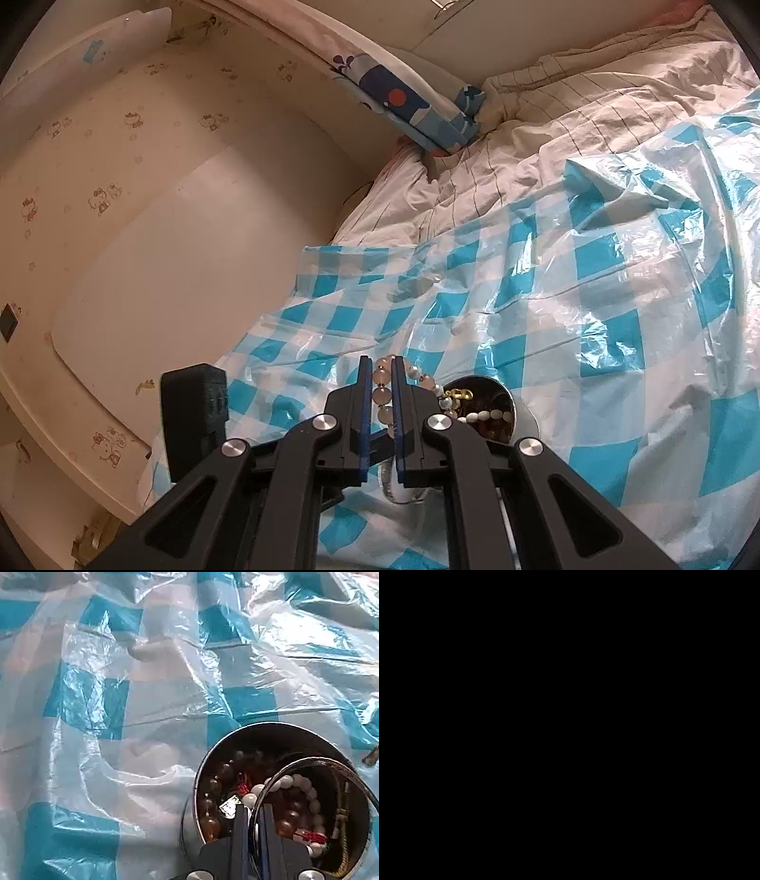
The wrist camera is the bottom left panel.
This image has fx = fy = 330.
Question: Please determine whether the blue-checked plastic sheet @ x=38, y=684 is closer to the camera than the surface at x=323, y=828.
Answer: No

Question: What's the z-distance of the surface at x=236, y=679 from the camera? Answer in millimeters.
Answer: 252

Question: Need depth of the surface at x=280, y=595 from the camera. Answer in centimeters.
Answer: 35.5

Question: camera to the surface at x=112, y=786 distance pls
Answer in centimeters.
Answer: 18.0

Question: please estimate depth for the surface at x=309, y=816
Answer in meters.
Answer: 0.166

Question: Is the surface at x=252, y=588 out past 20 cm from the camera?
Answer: Yes

